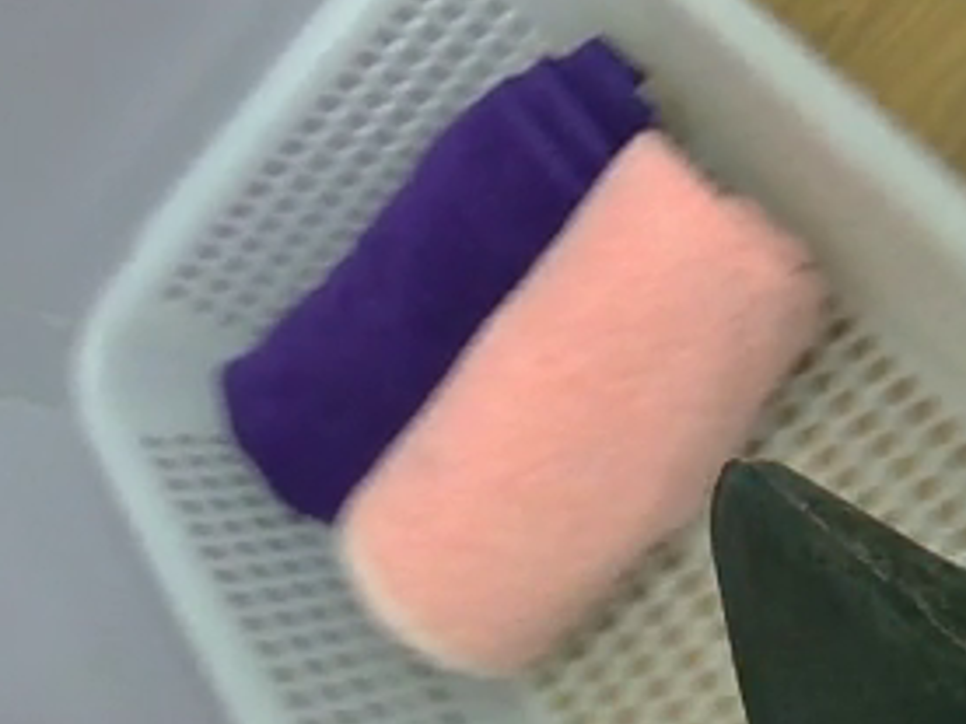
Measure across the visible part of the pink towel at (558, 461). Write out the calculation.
True size ≈ 17.3 cm
Edge pixels: (415, 649), (753, 207)
Apparent size = √((753 - 415)² + (649 - 207)²) = 556 px
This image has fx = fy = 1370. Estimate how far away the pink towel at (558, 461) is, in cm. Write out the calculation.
Depth = focal length × true size / apparent size = 1370 × 17.3 / 556 = 42.6 cm
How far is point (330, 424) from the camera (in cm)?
48.5
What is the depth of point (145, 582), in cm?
51.1
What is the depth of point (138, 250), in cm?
50.9
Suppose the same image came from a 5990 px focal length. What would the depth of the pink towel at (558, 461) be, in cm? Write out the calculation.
Depth = focal length × true size / apparent size = 5990 × 17.3 / 556 = 186.4 cm
